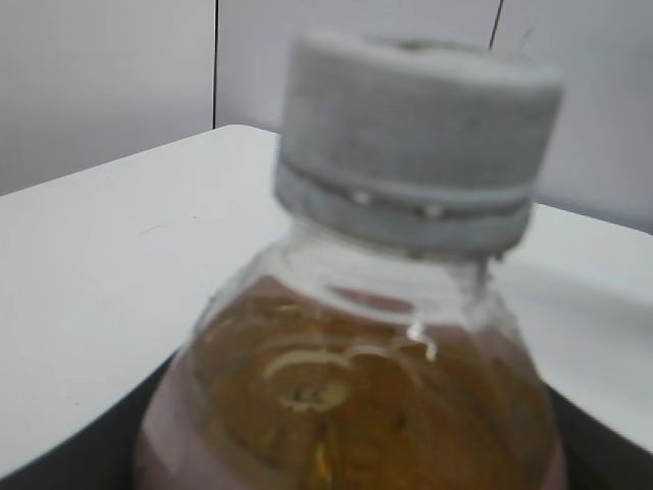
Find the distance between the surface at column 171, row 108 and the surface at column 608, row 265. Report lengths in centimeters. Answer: 59.0cm
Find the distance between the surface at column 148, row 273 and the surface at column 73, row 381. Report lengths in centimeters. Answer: 11.5cm
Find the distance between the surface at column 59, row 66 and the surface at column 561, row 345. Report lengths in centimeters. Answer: 57.7cm
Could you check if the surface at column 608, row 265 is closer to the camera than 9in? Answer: nope
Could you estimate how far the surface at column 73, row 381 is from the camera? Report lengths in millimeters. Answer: 284mm
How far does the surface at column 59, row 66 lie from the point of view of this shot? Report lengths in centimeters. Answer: 56.7cm
